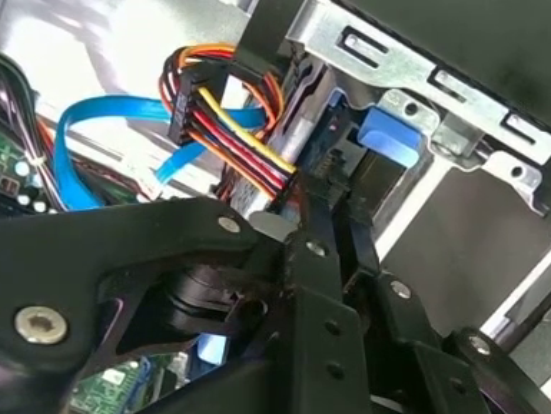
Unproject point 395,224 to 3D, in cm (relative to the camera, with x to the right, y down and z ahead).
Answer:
(3.6, 0.5, 17.2)

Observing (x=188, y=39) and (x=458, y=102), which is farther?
(x=188, y=39)

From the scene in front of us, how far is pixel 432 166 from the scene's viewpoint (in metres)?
0.162

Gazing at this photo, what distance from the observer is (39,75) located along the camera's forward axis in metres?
0.311

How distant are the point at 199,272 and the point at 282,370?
3.2cm

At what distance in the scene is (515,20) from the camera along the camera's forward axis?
127 mm

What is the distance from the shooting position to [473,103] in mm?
140

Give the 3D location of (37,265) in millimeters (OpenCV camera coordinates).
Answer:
(-33, 8, 80)

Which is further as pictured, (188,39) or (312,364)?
(188,39)

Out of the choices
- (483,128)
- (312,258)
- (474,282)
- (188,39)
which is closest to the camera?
(312,258)

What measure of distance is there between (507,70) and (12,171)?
270 millimetres

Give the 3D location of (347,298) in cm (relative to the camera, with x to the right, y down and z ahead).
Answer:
(1.8, 2.3, 13.9)

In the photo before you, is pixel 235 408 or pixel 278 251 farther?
pixel 278 251

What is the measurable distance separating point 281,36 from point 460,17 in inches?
1.58

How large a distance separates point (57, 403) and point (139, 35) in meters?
0.260

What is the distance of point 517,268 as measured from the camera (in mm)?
175

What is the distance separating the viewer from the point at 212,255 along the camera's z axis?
4.31 inches

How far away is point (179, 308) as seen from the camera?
4.38 inches

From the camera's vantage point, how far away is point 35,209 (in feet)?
1.037

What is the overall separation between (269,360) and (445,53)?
0.269 ft

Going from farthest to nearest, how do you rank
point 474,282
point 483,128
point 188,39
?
point 188,39
point 474,282
point 483,128

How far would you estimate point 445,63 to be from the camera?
0.434ft

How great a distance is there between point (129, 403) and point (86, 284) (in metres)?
0.342
